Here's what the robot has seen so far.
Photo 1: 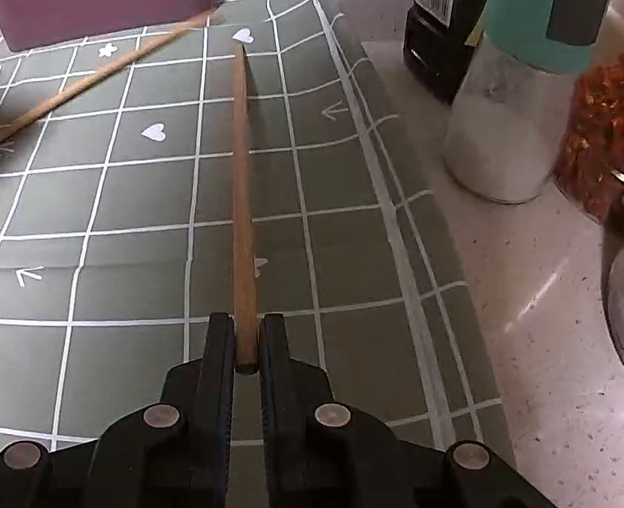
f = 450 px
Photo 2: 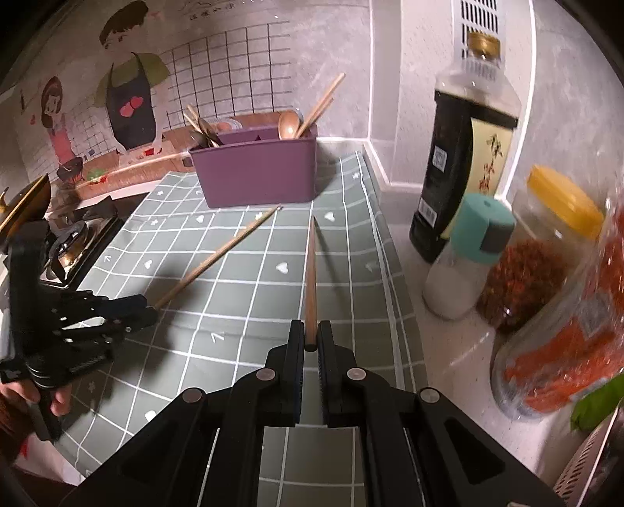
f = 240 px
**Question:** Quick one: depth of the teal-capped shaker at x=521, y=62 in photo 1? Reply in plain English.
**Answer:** I'd say 6.2 in.

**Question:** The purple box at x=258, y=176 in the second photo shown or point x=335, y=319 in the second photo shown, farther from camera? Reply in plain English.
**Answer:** The more distant is the purple box at x=258, y=176 in the second photo shown.

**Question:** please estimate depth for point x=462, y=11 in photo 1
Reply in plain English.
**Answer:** 8.2 in.

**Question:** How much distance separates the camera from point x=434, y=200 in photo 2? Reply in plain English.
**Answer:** Depth: 8.9 in.

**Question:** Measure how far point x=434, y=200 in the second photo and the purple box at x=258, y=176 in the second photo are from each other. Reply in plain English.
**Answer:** It comes to 9.3 in.

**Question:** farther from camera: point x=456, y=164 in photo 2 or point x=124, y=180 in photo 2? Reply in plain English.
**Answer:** It's point x=124, y=180 in photo 2.

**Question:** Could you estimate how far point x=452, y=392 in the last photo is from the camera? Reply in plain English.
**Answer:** That's 6.3 in.

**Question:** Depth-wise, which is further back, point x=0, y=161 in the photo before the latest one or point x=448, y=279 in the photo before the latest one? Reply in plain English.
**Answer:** My answer is point x=0, y=161 in the photo before the latest one.

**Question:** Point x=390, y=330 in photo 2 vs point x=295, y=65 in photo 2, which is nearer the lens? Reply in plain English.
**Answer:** Point x=390, y=330 in photo 2 is closer to the camera.

